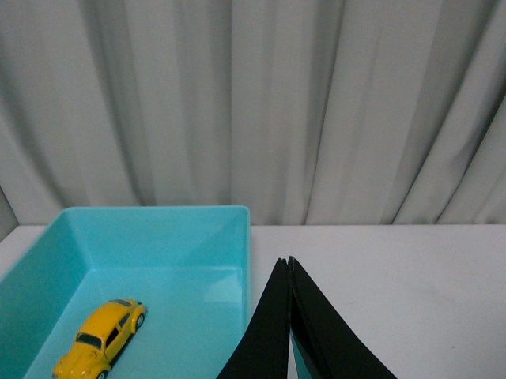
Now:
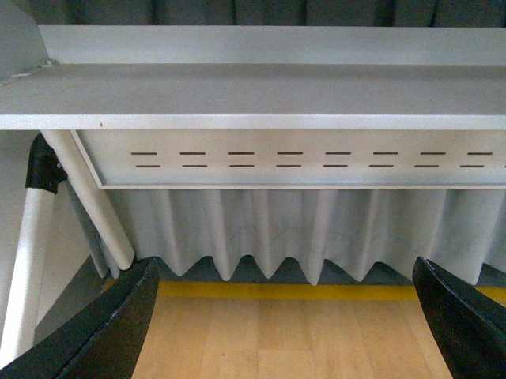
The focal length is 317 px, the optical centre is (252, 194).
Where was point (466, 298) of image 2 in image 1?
on the gripper
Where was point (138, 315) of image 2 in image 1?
on the gripper
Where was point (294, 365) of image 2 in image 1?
out of view
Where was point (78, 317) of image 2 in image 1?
on the gripper
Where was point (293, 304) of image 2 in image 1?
hidden
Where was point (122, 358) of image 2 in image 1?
on the gripper
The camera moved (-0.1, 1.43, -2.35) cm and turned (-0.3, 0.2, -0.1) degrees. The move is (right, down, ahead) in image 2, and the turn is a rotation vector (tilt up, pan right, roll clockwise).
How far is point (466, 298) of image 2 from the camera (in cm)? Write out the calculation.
Match in image 1: it moves with the camera, so can't triangulate
Depth ≈ 7.7 cm
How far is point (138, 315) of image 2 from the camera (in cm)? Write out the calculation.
Match in image 1: it moves with the camera, so can't triangulate
Depth ≈ 8.5 cm
